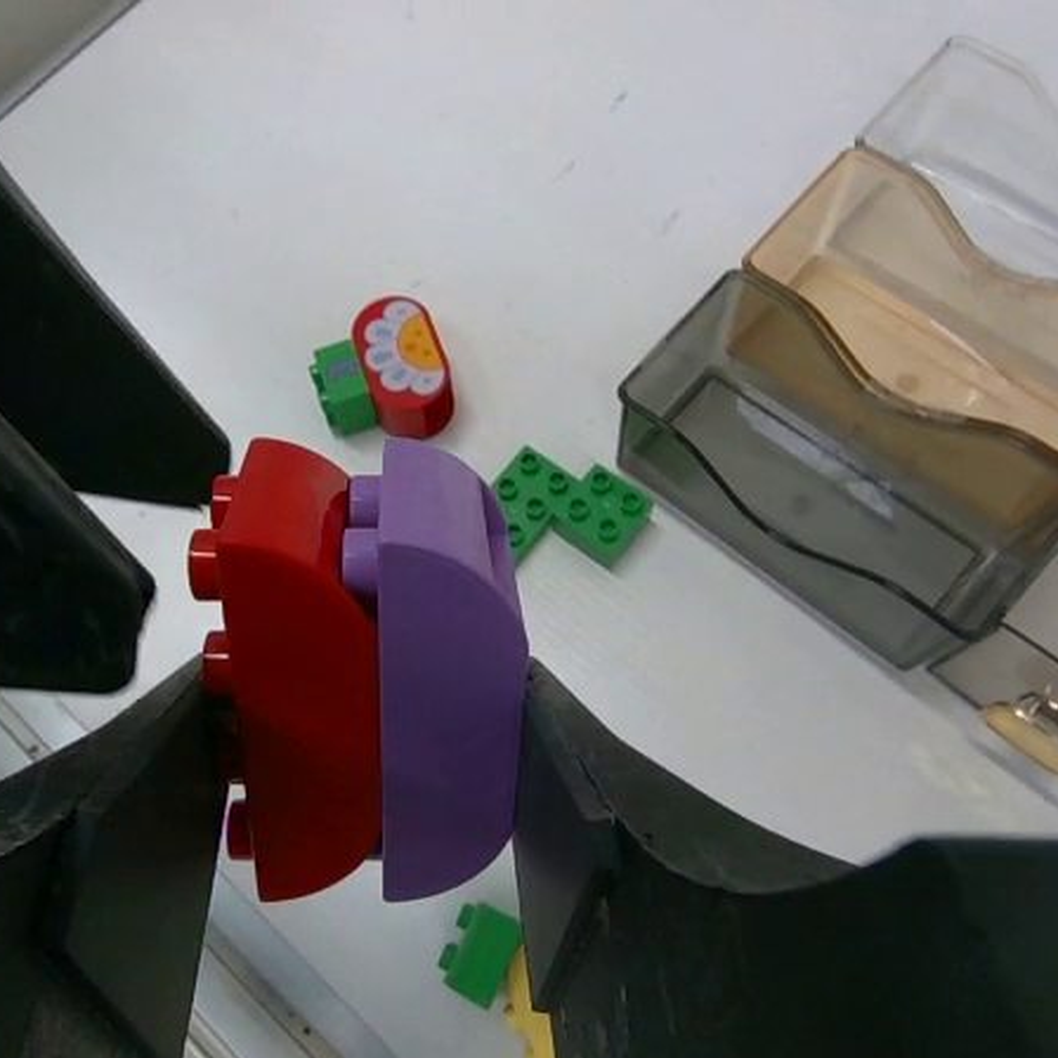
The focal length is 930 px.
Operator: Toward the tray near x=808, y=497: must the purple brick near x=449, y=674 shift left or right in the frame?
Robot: Right.
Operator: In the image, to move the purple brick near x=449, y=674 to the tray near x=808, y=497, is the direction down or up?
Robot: Up.
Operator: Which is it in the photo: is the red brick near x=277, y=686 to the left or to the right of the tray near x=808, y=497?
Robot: Left.
